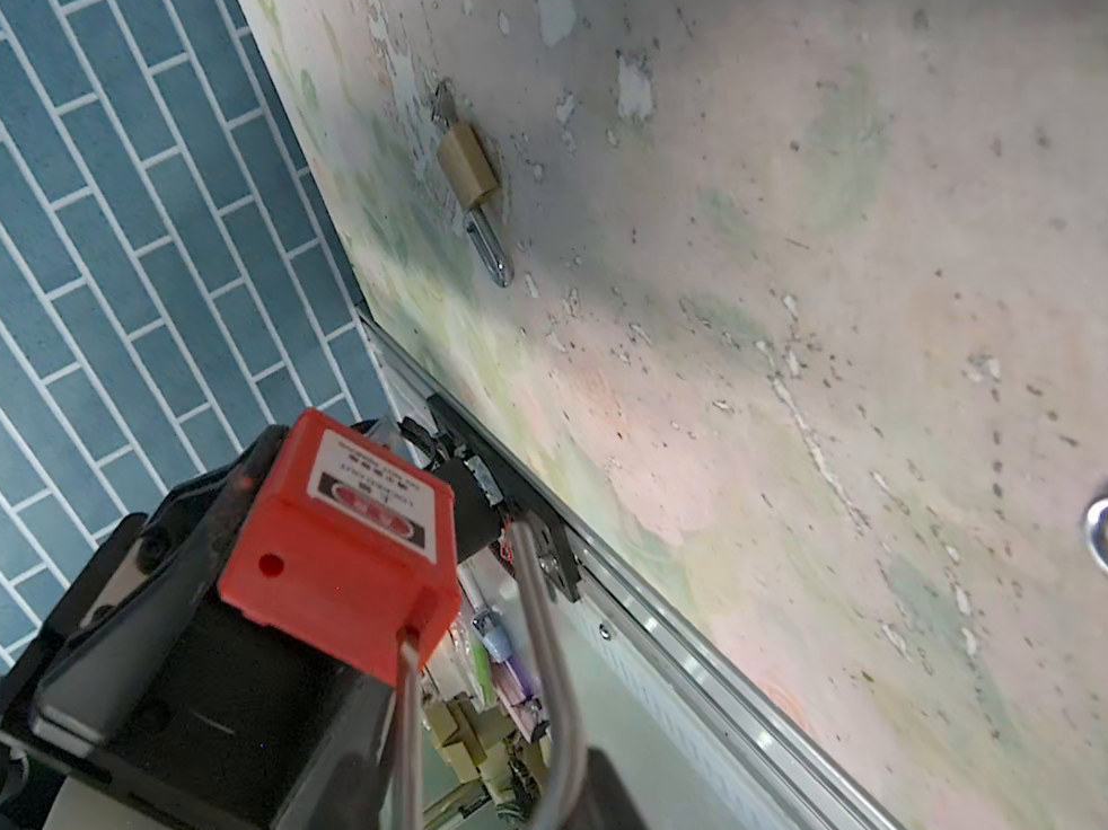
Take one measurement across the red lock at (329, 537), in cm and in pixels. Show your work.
Physical size ~ 4.0 cm
Edges: (257, 500), (460, 604)
Size in pixels = sqrt((460 - 257)**2 + (604 - 500)**2) = 228 px
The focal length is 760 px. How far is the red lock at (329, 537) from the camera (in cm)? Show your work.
Distance = focal length * physical size / size in pixels = 760 * 4.0 / 228 = 13.3 cm
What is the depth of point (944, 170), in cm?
12.8
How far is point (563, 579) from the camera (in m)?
0.474
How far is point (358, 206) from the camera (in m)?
0.563
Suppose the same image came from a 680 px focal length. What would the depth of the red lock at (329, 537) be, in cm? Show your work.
Distance = focal length * physical size / size in pixels = 680 * 4.0 / 228 = 11.9 cm
